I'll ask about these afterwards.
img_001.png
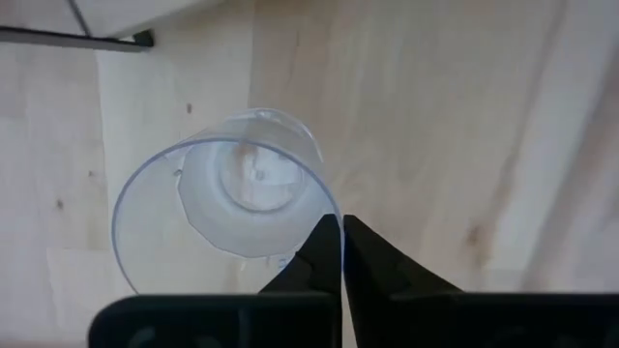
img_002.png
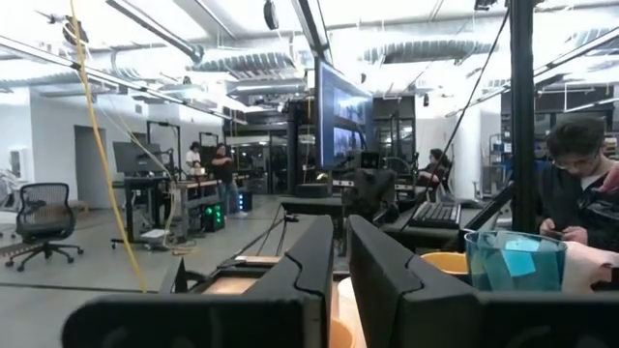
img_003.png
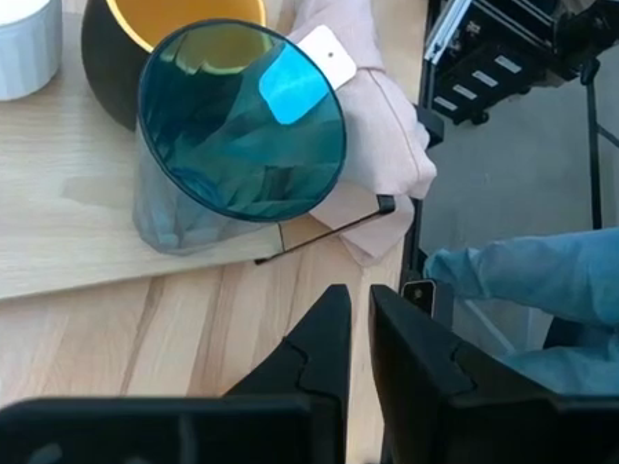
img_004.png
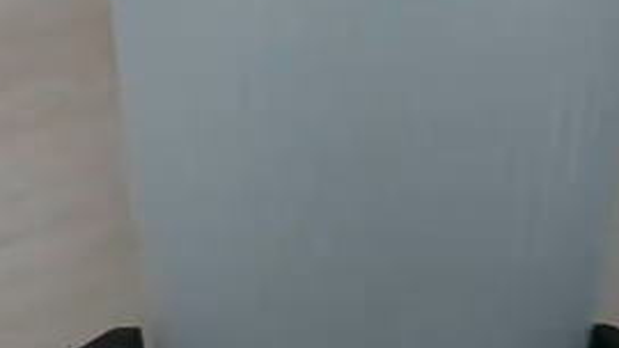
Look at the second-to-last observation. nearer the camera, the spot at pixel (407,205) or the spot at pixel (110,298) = spot at pixel (110,298)
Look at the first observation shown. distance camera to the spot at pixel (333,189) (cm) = 22
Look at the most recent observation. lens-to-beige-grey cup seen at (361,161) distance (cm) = 8
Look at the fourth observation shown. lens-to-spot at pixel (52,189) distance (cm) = 13
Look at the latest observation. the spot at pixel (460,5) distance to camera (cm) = 8
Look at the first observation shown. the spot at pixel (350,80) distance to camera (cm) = 20
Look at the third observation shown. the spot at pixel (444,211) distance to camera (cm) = 169
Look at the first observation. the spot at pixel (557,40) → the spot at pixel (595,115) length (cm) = 6
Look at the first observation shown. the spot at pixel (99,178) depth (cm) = 21
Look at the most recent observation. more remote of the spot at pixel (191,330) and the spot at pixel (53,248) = spot at pixel (53,248)
